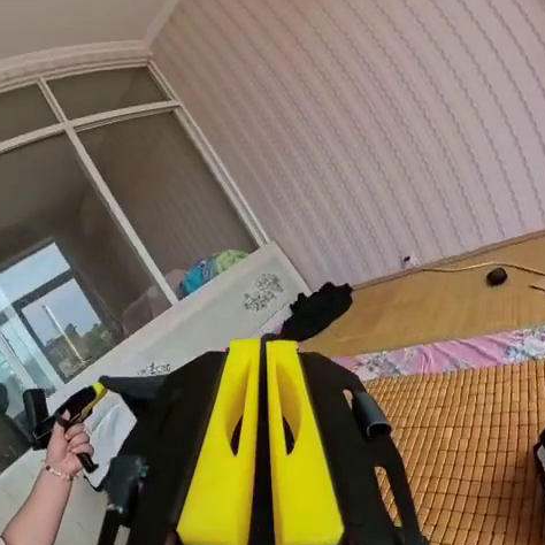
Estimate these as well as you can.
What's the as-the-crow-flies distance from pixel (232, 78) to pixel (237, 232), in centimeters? About 102.1 cm apart.
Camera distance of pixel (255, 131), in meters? That's 1.952 m.
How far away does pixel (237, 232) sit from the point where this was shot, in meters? Depth: 2.225 m.
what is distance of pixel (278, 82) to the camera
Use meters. About 1.729 m.
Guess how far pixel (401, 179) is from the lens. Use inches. 62.5 in from the camera.
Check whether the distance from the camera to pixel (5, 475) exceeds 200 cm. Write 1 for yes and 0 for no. 0
